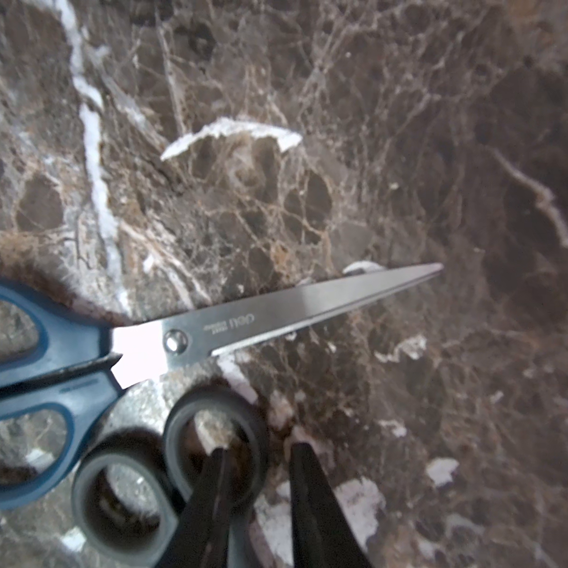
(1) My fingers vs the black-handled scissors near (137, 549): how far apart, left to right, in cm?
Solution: 4.2 cm left.
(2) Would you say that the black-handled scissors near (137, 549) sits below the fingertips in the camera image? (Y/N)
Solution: Y.
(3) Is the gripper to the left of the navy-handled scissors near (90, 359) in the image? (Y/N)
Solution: N.
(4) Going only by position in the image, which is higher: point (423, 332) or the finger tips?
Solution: Point (423, 332).
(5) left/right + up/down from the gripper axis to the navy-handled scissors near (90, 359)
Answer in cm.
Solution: 5.5 cm left, 2.6 cm up.
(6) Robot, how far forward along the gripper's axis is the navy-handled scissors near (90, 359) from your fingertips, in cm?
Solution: Approximately 1.4 cm.
